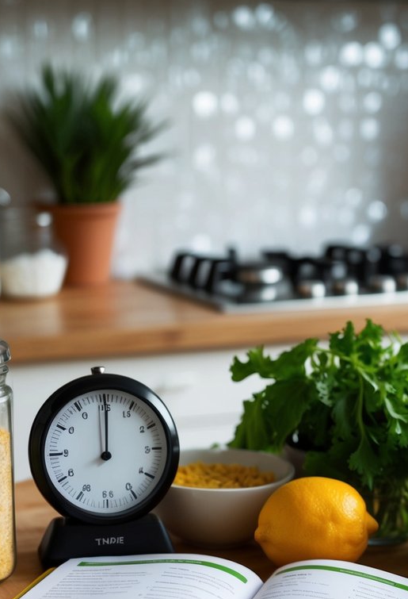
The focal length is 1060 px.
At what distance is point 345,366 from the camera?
1105 mm

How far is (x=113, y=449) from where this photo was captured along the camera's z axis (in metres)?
1.03

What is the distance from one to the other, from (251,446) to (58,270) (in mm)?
1269

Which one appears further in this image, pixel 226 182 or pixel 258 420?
pixel 226 182

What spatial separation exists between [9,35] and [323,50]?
2.86 ft

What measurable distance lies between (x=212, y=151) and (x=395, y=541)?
183 cm

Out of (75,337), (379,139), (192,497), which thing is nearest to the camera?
(192,497)

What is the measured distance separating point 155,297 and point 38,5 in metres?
0.77

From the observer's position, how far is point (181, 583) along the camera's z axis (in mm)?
942

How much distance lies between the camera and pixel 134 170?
8.72ft

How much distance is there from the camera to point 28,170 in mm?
2603

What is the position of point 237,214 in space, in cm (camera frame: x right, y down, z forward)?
(9, -23, 287)

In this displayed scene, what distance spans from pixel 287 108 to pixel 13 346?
123 cm

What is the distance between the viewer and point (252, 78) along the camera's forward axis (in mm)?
2834

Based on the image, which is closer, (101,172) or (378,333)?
(378,333)

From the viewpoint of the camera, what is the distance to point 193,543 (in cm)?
111

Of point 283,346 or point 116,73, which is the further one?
point 116,73

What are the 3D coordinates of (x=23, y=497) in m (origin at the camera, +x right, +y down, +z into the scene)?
(-0.22, 0.24, 1.30)

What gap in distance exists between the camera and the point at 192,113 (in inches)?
109

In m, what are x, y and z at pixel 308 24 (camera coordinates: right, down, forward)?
(0.28, -0.75, 2.87)

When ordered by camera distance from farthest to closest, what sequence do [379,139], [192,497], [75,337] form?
[379,139]
[75,337]
[192,497]

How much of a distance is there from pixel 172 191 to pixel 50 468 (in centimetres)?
182

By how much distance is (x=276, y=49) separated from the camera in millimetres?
2844
